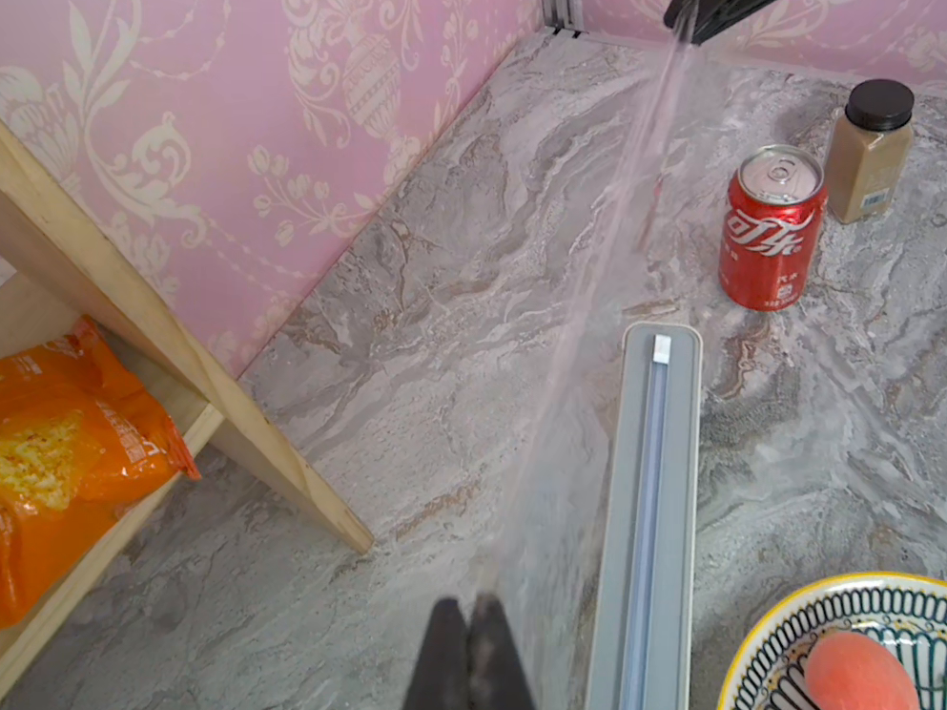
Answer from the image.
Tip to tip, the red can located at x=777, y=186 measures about 5 inches.
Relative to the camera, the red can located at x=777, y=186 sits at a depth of 17 inches.
